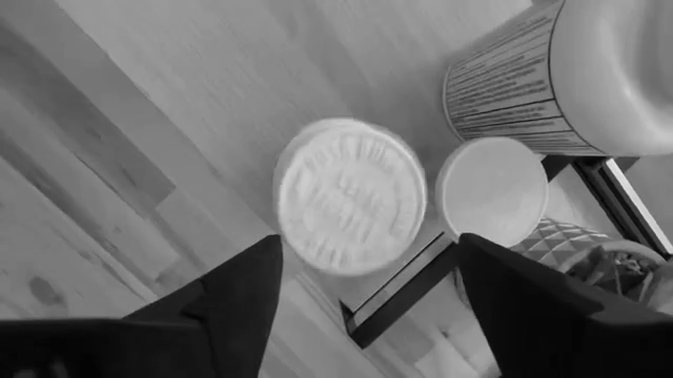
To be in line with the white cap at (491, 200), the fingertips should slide 1.7 inches to the right.
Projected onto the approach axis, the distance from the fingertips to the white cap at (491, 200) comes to 0.8 inches.
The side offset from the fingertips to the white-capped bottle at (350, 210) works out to 0.3 inches to the left.
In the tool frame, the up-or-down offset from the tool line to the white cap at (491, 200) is 0.3 inches up.
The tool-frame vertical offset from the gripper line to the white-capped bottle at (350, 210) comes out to 0.6 inches up.
